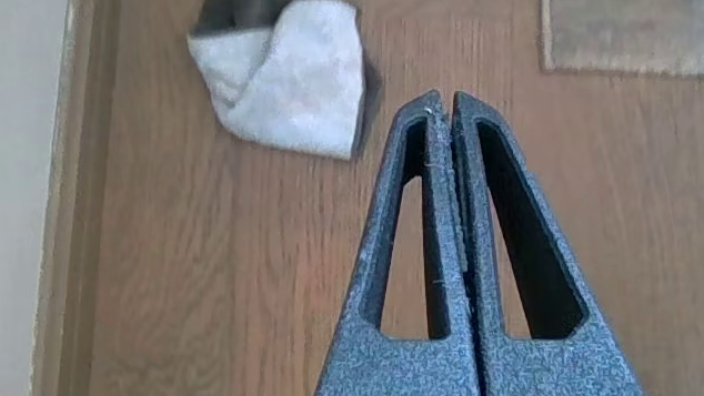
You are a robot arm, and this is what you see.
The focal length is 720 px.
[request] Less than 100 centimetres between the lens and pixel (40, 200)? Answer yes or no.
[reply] Yes.
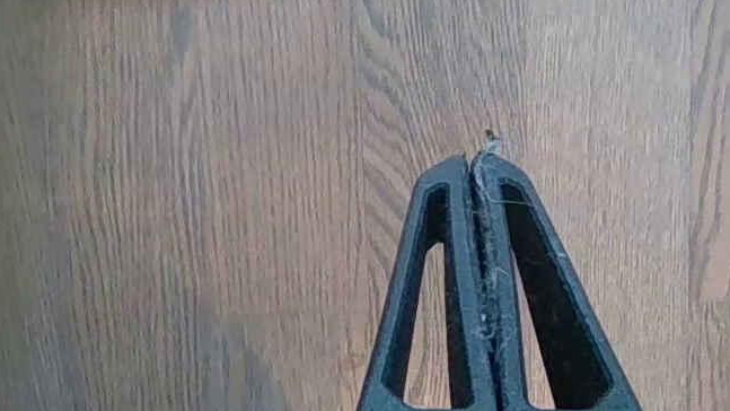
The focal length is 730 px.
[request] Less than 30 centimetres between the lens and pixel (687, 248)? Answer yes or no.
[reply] No.
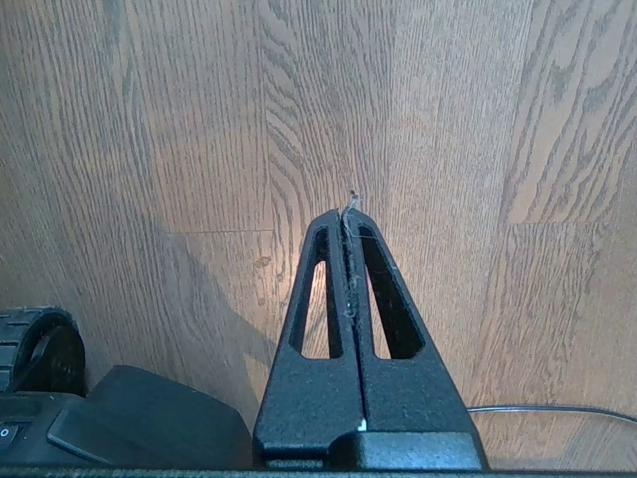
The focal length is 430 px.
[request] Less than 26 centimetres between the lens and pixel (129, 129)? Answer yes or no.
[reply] No.
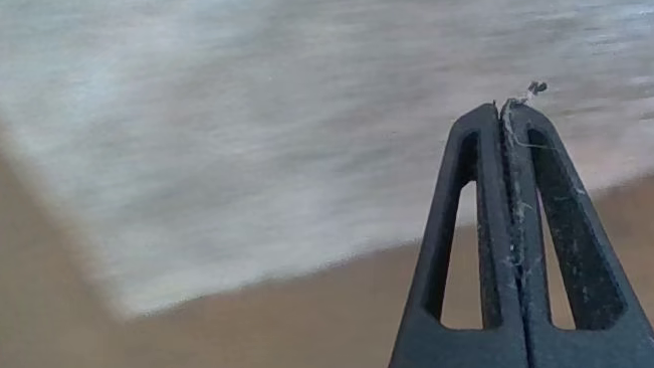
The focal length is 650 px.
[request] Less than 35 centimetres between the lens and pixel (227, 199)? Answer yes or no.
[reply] Yes.
